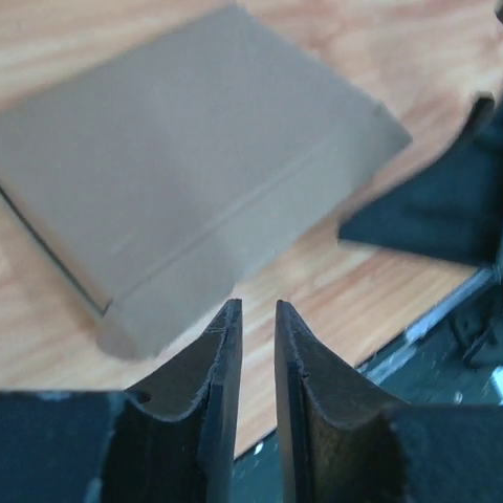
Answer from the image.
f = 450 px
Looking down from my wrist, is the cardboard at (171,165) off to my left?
Yes
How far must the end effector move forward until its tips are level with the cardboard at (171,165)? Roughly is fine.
Approximately 10cm.
